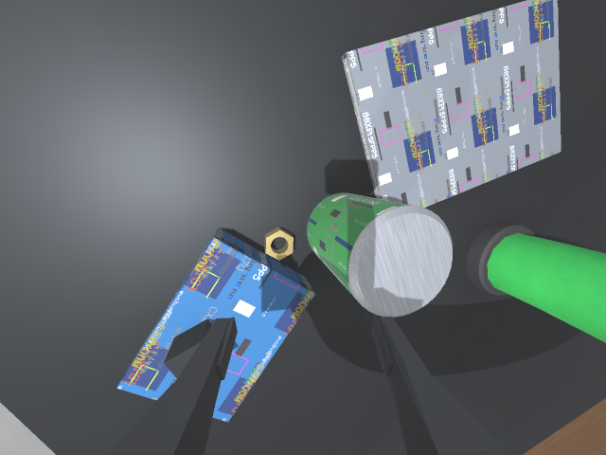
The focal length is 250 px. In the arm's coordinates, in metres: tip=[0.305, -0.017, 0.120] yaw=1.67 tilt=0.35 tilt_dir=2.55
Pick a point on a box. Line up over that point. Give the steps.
Box: pixel (225, 294)
Going straight down, the gripper lands at: (273, 246)
Offset right in the picture ≈ -0.044 m
Offset up in the picture ≈ -0.027 m
Picture right, in the arm's axes = (cos(yaw), sin(yaw)) = (cos(1.67), sin(1.67)) = (-0.099, 0.995)
Picture up, in the arm's axes = (-sin(yaw), cos(yaw)) = (-0.995, -0.099)
Move = offset right × picture right + offset up × picture up = -0.044 × (-0.099, 0.995) + (-0.027) × (-0.995, -0.099) = (0.031, -0.041) m
New position = tip + move = (0.305, -0.017) + (0.031, -0.041) = (0.336, -0.058) m
Distance to move = √(0.031² + (-0.041)²) = 0.051 m
Lined up already (within 0.02 m)? 0.051 ≥ 0.02, so no
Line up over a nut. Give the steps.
Nut: pixel (281, 251)
Going straight down, the gripper lands at: (273, 246)
Offset right in the picture ≈ 0.008 m
Offset up in the picture ≈ -0.004 m
Picture right, in the arm's axes = (cos(yaw), sin(yaw)) = (cos(1.67), sin(1.67)) = (-0.099, 0.995)
Picture up, in the arm's axes = (-sin(yaw), cos(yaw)) = (-0.995, -0.099)
Move = offset right × picture right + offset up × picture up = 0.008 × (-0.099, 0.995) + (-0.004) × (-0.995, -0.099) = (0.003, 0.008) m
New position = tip + move = (0.305, -0.017) + (0.003, 0.008) = (0.308, -0.009) m
Distance to move = √(0.003² + 0.008²) = 0.009 m
Lined up already (within 0.02 m)? 0.009 < 0.02, so yes
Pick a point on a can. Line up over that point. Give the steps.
Can: pixel (382, 250)
Going straight down, the gripper lands at: (273, 246)
Offset right in the picture ≈ 0.053 m
Offset up in the picture ≈ 0.026 m
Picture right, in the arm's axes = (cos(yaw), sin(yaw)) = (cos(1.67), sin(1.67)) = (-0.099, 0.995)
Picture up, in the arm's axes = (-sin(yaw), cos(yaw)) = (-0.995, -0.099)
Move = offset right × picture right + offset up × picture up = 0.053 × (-0.099, 0.995) + 0.026 × (-0.995, -0.099) = (-0.031, 0.050) m
New position = tip + move = (0.305, -0.017) + (-0.031, 0.050) = (0.274, 0.033) m
Distance to move = √((-0.031)² + 0.050²) = 0.059 m
Lined up already (within 0.02 m)? 0.059 ≥ 0.02, so no
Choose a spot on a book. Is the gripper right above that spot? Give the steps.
Book: pixel (458, 101)
Going straight down, the gripper lands at: (273, 246)
Offset right in the picture ≈ 0.189 m
Offset up in the picture ≈ 0.139 m
Picture right, in the arm's axes = (cos(yaw), sin(yaw)) = (cos(1.67), sin(1.67)) = (-0.099, 0.995)
Picture up, in the arm's axes = (-sin(yaw), cos(yaw)) = (-0.995, -0.099)
Move = offset right × picture right + offset up × picture up = 0.189 × (-0.099, 0.995) + 0.139 × (-0.995, -0.099) = (-0.157, 0.174) m
New position = tip + move = (0.305, -0.017) + (-0.157, 0.174) = (0.148, 0.157) m
Distance to move = √((-0.157)² + 0.174²) = 0.234 m
Lined up (within 0.02 m)? 0.234 ≥ 0.02, so no
